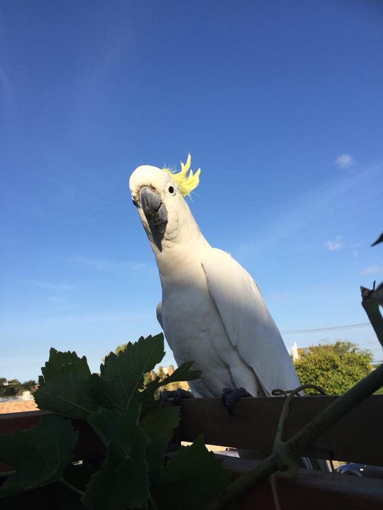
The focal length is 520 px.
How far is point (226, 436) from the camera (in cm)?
71.9
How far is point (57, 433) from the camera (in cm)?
54.3
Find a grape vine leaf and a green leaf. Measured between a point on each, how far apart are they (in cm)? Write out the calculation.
Grape vine leaf: at (126, 373), depth ≈ 58.3 cm
Green leaf: at (159, 437), depth ≈ 53.2 cm
Difference in the image plane ≈ 6.8 cm
Depth difference = 58.3 - 53.2 = 5.1 cm
Straight-line distance = sqrt(difference in the image plane^2 + depth difference^2) = sqrt(6.8^2 + 5.1^2) = 8.5 cm
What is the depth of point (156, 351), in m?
0.583
